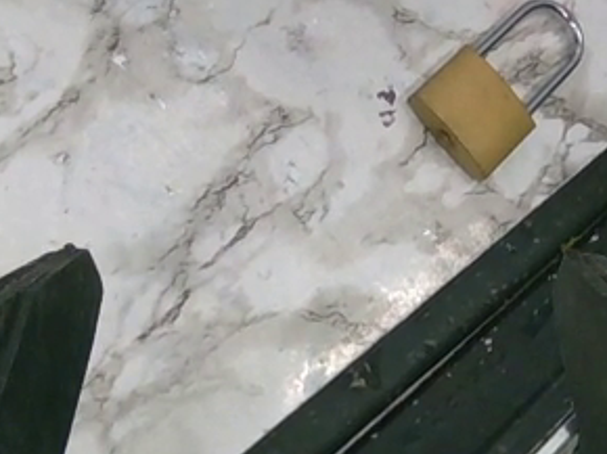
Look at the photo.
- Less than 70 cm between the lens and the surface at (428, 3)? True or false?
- true
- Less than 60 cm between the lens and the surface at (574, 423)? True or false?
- true
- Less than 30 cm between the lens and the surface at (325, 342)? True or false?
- false
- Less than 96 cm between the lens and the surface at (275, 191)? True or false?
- true
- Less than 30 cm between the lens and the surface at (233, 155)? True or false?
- false
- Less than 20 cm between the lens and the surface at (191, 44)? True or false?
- false
